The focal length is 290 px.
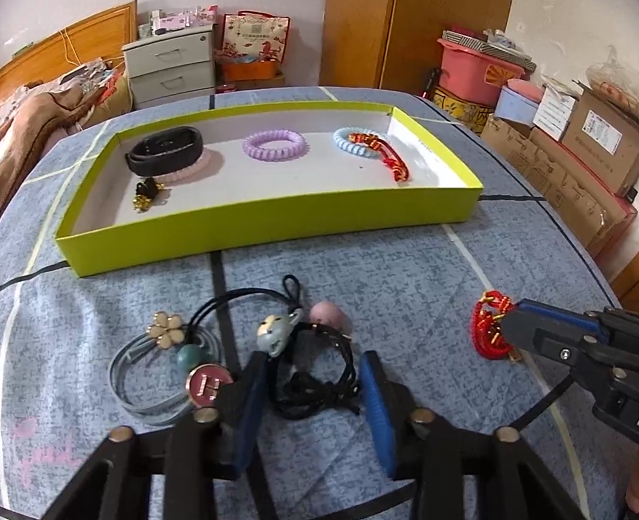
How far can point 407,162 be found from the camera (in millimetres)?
247

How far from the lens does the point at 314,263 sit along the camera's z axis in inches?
6.26

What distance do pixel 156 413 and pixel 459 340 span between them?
0.149m

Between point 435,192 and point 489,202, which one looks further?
point 489,202

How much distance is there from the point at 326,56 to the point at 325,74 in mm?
113

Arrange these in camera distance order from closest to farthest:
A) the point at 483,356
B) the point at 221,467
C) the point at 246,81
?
the point at 221,467 → the point at 483,356 → the point at 246,81

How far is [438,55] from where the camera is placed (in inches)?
33.48

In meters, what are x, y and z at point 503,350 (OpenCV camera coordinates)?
(0.097, 0.045, 0.126)

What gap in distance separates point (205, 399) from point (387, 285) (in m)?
0.107

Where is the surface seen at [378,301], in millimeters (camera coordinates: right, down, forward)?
(31, 21, 148)

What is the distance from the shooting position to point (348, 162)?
233 millimetres

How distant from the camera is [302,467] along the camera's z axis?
91 mm

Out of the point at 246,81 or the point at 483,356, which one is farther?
the point at 246,81

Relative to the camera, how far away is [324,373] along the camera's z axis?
12.0 cm

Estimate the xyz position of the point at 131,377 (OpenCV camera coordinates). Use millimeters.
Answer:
(-86, 52, 106)

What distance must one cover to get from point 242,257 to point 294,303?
43 mm

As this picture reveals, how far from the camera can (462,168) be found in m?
0.195

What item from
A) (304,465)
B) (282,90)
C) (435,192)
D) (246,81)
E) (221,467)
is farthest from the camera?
(246,81)

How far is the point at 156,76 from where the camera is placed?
3.060 ft

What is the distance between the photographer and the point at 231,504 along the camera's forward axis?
0.251 feet

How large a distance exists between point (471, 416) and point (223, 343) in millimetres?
121

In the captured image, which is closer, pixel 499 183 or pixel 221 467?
pixel 221 467

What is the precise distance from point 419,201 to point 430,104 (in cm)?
33.2
